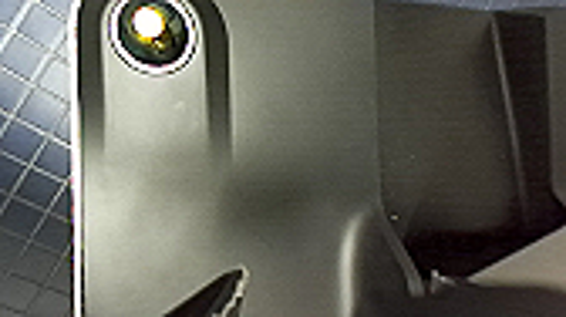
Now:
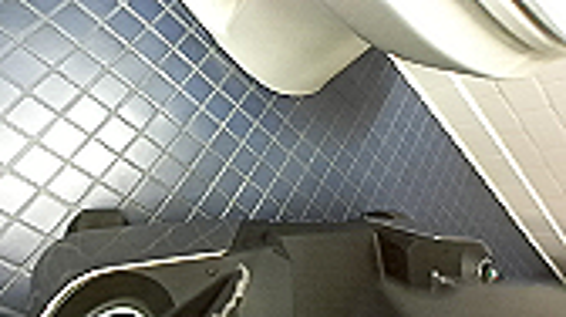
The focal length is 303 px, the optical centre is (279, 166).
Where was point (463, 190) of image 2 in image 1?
out of view
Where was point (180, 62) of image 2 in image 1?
out of view
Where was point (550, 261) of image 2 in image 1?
out of view
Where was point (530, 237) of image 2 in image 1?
out of view
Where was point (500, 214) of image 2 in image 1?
out of view
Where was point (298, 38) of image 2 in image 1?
out of view
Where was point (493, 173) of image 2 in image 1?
out of view
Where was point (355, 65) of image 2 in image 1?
out of view
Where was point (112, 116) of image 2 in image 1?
out of view
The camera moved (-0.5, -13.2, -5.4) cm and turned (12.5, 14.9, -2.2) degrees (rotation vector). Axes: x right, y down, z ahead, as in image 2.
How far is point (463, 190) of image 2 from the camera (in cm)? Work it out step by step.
Match in image 1: out of view, so can't triangulate
Depth ~ 104.4 cm
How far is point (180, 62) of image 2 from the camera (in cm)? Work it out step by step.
Match in image 1: out of view, so can't triangulate
Depth ~ 58.0 cm
